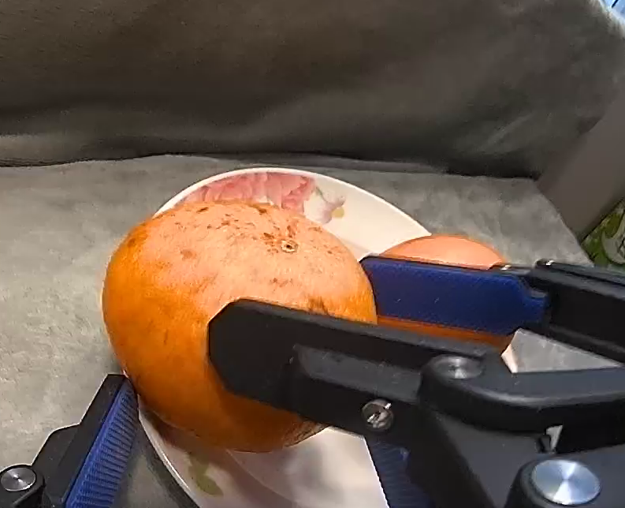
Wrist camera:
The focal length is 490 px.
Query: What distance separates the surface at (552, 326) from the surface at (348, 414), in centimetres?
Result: 8.6 centimetres
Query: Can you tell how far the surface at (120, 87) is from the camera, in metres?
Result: 0.203 metres
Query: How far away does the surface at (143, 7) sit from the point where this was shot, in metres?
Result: 0.168 metres
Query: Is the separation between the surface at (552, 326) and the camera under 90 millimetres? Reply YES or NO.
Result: NO
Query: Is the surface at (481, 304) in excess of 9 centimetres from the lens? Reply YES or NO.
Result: YES
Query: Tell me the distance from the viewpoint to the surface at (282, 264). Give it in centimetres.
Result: 10.8 centimetres
